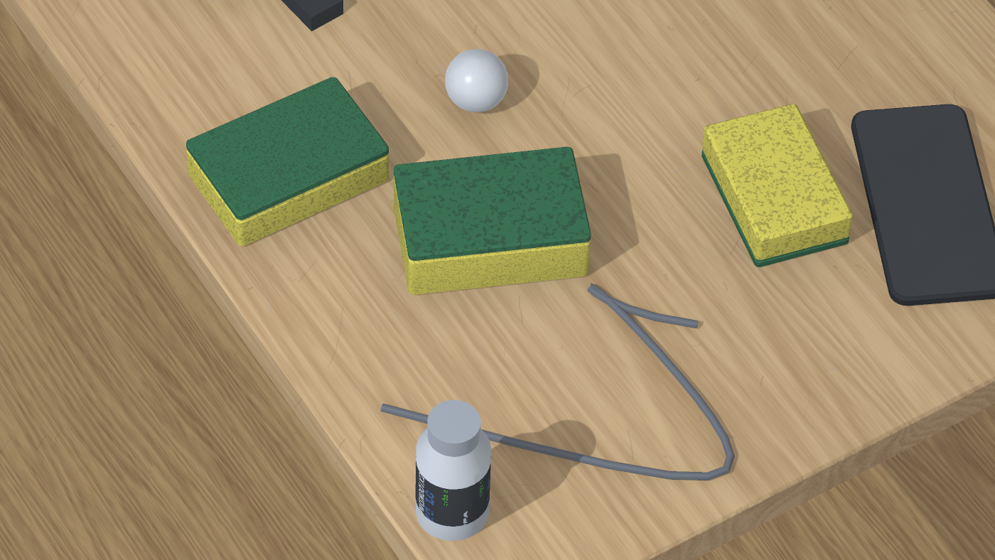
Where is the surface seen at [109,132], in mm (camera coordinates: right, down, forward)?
(-243, -92, 2295)

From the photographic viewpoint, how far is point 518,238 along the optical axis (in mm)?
2194

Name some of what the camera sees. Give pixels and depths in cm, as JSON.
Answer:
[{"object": "bottle", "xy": [453, 472], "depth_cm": 205.8}]

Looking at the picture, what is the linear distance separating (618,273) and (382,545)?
0.893m

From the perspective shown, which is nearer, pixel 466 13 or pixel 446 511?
pixel 446 511

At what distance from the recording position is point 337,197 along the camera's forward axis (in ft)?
7.387

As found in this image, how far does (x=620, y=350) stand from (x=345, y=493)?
3.102ft

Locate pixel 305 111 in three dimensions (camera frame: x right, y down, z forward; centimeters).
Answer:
(-11.9, -10.4, 226.2)

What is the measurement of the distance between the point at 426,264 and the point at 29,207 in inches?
45.73

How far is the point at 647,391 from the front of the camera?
217.7 centimetres

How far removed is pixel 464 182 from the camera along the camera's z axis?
2220 mm

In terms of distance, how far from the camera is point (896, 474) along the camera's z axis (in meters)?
3.133

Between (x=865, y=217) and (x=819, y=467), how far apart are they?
0.628ft

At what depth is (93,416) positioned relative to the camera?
315.2 centimetres

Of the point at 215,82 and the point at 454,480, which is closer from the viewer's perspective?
the point at 454,480

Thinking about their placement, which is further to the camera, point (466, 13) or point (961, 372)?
point (466, 13)

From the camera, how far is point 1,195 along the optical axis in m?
3.298

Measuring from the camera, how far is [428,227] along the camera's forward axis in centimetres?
219.7
